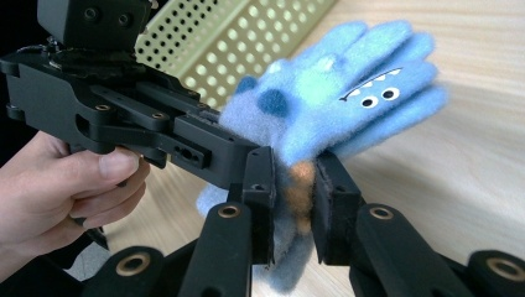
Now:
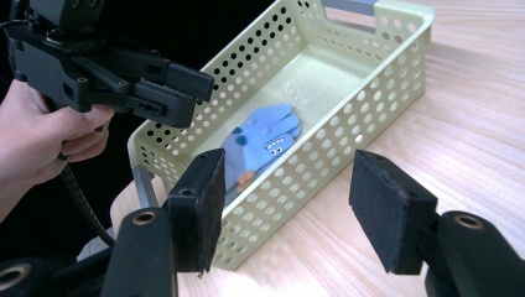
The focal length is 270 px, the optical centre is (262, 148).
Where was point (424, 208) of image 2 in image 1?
on the gripper
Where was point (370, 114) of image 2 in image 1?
[289, 11]
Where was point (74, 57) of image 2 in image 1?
moved
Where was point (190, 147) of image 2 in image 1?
hidden
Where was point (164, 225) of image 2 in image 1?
on the gripper
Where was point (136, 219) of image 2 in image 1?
on the gripper
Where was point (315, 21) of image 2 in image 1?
out of view
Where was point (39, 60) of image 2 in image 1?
moved
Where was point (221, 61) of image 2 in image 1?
[170, 11]
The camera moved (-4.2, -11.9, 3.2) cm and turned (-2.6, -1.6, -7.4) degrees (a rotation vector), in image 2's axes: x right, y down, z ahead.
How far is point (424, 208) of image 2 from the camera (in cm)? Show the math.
In image 1: it moves with the camera, so can't triangulate
Depth ≈ 6.8 cm
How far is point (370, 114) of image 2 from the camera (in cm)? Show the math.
In image 1: (289, 11)
Lens distortion: small
Without the rotation = (289, 11) rotated by (2.6, 1.6, 7.4) degrees = (316, 0)
Parallax in y = 0 − 114 = -114 px
Pixels from centre = 0 − 148 = -148 px
Depth = (focal length × move down − pixels from centre × move ahead) / parallax = (270 × (-11.9) − (-148) × 3.2) / (-114) = (-3213 − (-473.6)) / (-114) = -2739.4 / (-114) = 24.0 cm
